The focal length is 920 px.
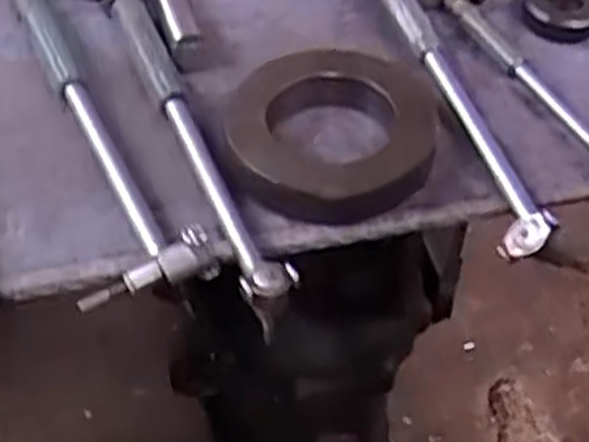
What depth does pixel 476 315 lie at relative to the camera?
0.998 metres

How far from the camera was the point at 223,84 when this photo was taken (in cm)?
58.7

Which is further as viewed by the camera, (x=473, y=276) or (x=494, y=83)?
(x=473, y=276)

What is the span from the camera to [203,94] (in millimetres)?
574

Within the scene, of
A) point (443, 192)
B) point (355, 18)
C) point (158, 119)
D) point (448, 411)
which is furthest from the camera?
point (448, 411)

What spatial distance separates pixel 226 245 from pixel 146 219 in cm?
4.5

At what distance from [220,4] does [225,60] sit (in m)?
0.061

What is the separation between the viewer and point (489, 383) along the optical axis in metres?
0.980

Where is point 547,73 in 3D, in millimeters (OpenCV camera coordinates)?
(162, -94, 585)

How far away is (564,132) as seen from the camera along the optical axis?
546 millimetres

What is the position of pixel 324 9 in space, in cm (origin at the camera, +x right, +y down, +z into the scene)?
(2.0, -14.1, 62.2)

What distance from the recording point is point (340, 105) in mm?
552

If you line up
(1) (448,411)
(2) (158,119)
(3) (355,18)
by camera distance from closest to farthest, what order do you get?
(2) (158,119)
(3) (355,18)
(1) (448,411)

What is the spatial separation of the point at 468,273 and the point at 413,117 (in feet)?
1.583

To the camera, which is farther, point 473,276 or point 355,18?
point 473,276

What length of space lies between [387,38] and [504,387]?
479 mm

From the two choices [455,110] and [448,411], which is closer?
[455,110]

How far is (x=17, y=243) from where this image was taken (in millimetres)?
487

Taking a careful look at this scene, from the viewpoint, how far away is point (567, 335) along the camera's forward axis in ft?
3.288

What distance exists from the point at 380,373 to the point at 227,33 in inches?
10.81

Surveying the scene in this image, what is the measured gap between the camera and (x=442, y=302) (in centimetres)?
99.4

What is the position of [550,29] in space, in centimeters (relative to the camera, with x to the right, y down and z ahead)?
(16.6, -12.4, 59.5)

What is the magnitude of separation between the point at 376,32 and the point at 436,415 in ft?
1.558
